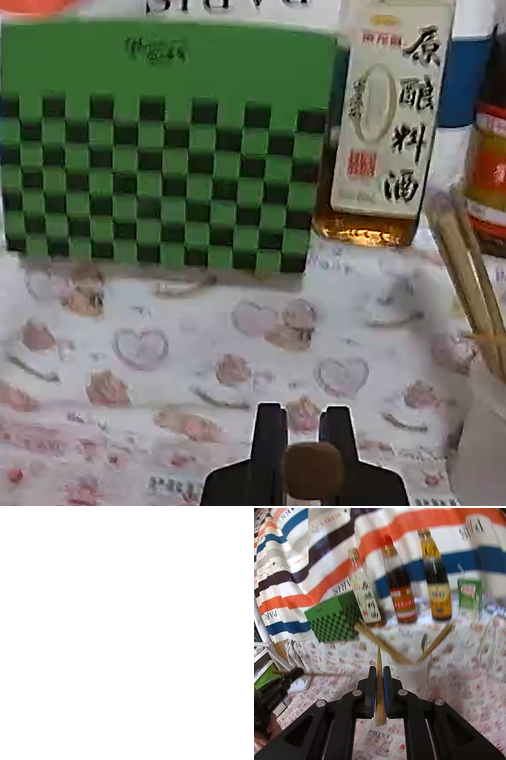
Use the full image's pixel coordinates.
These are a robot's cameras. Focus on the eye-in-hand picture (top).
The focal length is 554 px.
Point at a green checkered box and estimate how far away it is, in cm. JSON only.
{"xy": [164, 155], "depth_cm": 26.9}
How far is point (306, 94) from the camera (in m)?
0.261
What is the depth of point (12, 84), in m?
0.245
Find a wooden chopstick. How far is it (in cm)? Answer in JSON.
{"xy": [315, 471], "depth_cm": 9.3}
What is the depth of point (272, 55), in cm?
25.1
